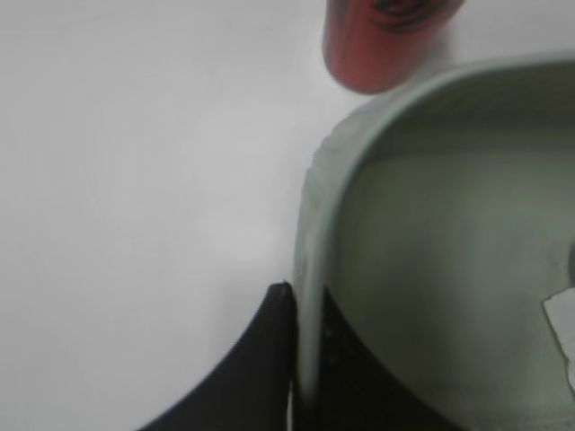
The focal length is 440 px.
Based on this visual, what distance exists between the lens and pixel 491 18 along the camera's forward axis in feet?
0.832

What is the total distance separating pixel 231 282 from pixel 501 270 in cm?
13.9

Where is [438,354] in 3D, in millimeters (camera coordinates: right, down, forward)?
(62, 63, 186)

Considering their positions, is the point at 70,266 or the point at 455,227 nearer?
the point at 455,227

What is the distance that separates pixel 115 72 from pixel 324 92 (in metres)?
0.124

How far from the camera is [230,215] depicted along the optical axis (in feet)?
0.831

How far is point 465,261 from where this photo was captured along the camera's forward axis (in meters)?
0.189

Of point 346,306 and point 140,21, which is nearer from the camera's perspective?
point 346,306

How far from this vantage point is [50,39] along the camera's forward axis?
0.868 feet

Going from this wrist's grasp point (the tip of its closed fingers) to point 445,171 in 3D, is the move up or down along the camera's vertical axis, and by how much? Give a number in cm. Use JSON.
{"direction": "up", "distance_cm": 4.6}

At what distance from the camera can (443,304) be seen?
187mm

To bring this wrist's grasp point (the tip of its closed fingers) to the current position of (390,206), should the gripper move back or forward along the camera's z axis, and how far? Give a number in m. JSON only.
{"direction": "forward", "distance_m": 0.061}

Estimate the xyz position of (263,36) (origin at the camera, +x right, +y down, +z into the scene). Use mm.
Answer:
(-16, -98, 259)

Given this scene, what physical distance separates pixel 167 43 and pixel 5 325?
188mm

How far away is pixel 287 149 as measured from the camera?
25.4cm

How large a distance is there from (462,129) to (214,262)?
14.8 centimetres

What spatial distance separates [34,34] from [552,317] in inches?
12.42

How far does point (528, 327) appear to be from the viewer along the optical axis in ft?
0.641

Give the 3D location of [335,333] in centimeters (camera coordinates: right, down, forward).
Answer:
(0.9, 2.7, 9.1)

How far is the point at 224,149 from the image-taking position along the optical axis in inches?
10.07

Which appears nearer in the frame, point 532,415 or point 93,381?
point 532,415

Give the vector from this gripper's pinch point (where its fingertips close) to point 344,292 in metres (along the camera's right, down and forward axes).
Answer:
(0.019, 0.003, 0.056)

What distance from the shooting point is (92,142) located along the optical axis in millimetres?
259

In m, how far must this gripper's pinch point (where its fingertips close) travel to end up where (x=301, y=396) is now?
0.028

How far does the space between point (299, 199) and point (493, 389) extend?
0.131 metres
